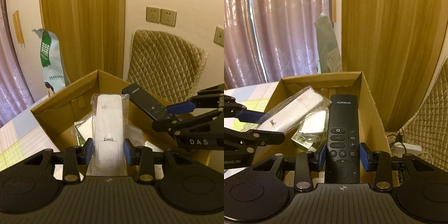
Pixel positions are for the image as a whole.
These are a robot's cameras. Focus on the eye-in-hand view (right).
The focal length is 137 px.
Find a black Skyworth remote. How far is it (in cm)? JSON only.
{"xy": [343, 122], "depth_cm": 15.9}
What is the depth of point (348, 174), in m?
0.125
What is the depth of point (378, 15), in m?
0.399
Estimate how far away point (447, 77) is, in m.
0.437
